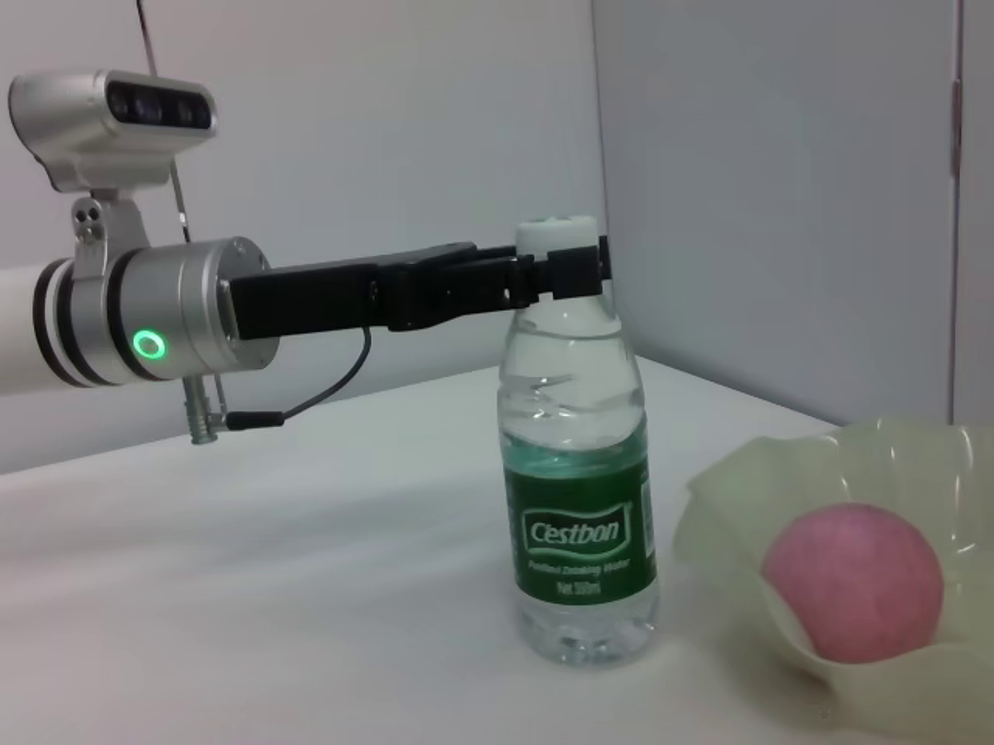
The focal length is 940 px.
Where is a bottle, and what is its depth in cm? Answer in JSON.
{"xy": [570, 404], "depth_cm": 34.8}
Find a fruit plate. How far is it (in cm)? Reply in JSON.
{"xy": [923, 472], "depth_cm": 44.1}
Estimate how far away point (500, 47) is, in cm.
78.4
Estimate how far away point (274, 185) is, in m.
0.739
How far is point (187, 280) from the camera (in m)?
0.368
